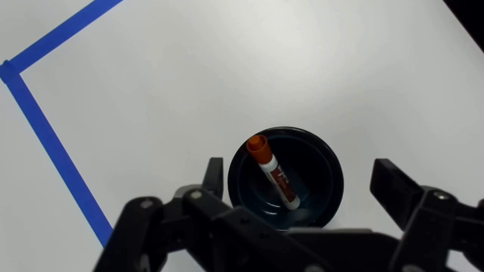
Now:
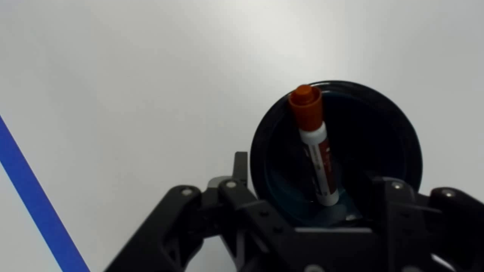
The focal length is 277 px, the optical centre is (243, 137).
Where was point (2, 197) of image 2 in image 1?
[63, 203]
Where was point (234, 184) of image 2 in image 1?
on the gripper
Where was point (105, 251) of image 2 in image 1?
hidden
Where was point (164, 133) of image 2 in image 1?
[185, 154]
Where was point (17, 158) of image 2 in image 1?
[73, 173]
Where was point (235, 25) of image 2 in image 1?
[238, 69]
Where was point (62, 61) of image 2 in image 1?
[105, 98]
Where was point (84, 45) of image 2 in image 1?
[122, 86]
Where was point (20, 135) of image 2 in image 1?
[75, 156]
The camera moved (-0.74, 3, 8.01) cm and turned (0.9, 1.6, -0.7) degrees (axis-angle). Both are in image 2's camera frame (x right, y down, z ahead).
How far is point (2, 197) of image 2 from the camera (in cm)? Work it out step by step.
In image 1: (63, 203)
Lens distortion: small
With the camera's turn undone = (63, 203) rotated by (-0.9, -1.6, 0.7) degrees = (50, 207)
Shift in x = 50 - 2 = 48 px
Pixels from centre = 50 - 243 = -193 px
Depth = (focal length * move right - pixels from centre * move ahead) / shift = (277 * (-0.74) - (-193) * 8.01) / 48 = (-204.98 - (-1545.93)) / 48 = 1340.95 / 48 = 27.9 cm
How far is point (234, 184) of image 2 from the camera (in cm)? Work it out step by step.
In image 1: it moves with the camera, so can't triangulate
Depth ~ 12.3 cm
